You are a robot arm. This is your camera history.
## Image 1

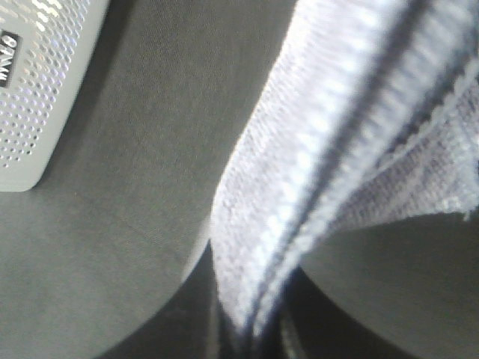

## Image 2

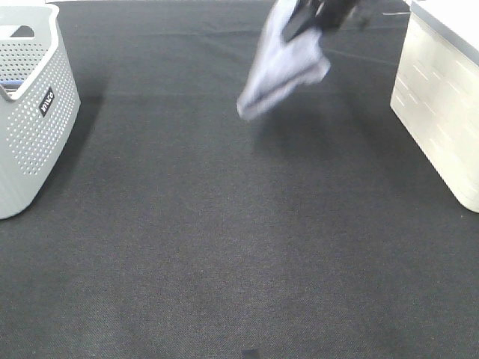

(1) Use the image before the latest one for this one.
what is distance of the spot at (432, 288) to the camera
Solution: 26.6 cm
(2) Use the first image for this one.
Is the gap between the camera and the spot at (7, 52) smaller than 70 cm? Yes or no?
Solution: yes
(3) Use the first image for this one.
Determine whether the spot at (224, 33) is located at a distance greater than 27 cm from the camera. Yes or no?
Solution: yes
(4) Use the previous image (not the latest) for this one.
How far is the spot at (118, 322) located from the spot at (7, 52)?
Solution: 28.5 cm
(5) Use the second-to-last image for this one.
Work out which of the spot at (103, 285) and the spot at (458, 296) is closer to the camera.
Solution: the spot at (458, 296)
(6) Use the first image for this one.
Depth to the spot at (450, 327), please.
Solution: 25.7 cm
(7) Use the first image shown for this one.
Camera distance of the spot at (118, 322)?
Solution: 38.1 cm
